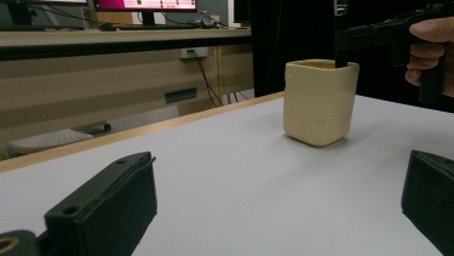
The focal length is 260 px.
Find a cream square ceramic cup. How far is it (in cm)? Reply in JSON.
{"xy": [320, 85], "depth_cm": 32.7}
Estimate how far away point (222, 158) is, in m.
0.338
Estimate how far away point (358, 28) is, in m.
0.309
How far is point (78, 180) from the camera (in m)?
0.289
